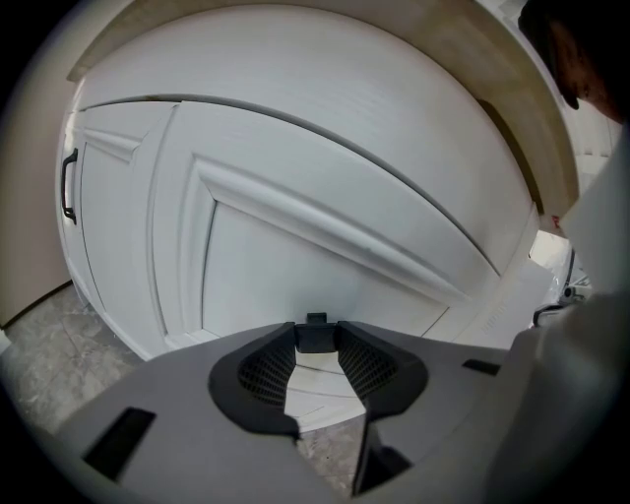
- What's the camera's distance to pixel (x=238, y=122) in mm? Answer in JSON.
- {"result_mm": 62}
